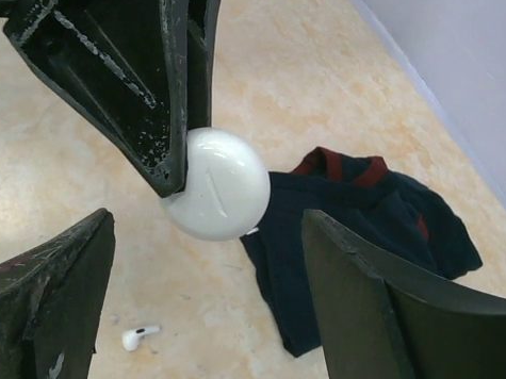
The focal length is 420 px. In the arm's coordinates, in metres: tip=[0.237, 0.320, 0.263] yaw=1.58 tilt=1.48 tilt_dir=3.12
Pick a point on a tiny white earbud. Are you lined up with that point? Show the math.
Tiny white earbud: at (131, 338)
Going straight down, the gripper lands at: (119, 347)
Gap right in the image ~ 0.007 m
Gap up in the image ~ 0.006 m
Image right, in the arm's axes = (cos(yaw), sin(yaw)) = (cos(1.58), sin(1.58)) = (-0.009, 1.000)
Image up, in the arm's axes = (-sin(yaw), cos(yaw)) = (-1.000, -0.009)
Move = gap right * image right + gap up * image up = 0.007 * (-0.009, 1.000) + 0.006 * (-1.000, -0.009) = (-0.006, 0.007) m
Target = tip + move = (0.237, 0.320) + (-0.006, 0.007) = (0.231, 0.327) m
Distance to move = sqrt((-0.006)**2 + 0.007**2) = 0.009 m
Lined up (within 0.02 m)? 0.009 < 0.02, so yes
